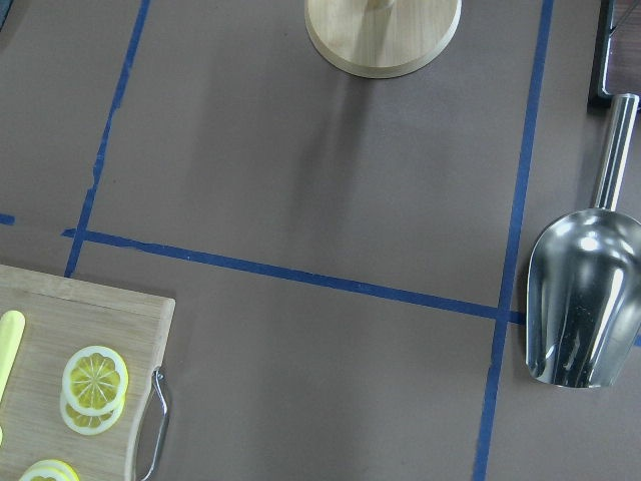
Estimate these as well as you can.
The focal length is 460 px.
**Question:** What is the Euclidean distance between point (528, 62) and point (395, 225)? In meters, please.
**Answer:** 0.202m

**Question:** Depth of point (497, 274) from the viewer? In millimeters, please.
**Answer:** 409mm

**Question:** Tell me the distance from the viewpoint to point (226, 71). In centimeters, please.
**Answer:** 46.5cm

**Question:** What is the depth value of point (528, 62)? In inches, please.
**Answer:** 17.2in

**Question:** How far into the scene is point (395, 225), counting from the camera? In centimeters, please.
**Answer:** 42.4cm

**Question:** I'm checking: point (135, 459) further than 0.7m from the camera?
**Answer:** No

